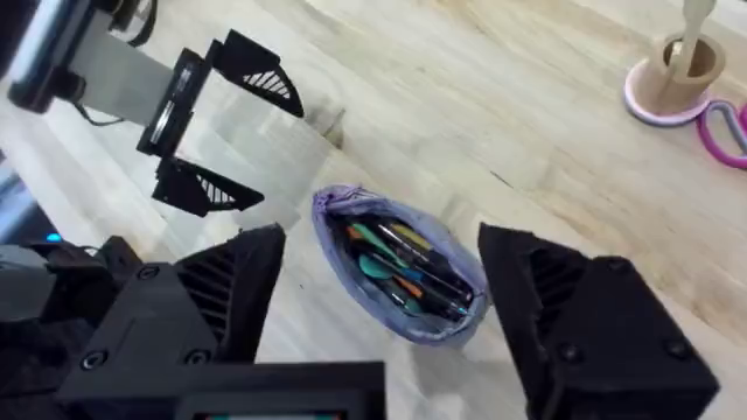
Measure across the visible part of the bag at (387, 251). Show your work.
Real span ≈ 21.8 cm
Endpoints: (324, 188), (472, 335)
Apparent span = sqrt((472 - 324)^2 + (335 - 188)^2) = 209 px
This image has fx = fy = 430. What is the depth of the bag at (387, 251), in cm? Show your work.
Distance from the camera = focal length * real span / apparent span = 430 * 21.8 / 209 = 44.9 cm
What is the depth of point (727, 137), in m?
0.427
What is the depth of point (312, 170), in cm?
54.7
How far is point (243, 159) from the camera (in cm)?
58.1
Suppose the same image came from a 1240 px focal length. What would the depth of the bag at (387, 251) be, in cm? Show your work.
Distance from the camera = focal length * real span / apparent span = 1240 * 21.8 / 209 = 129.3 cm
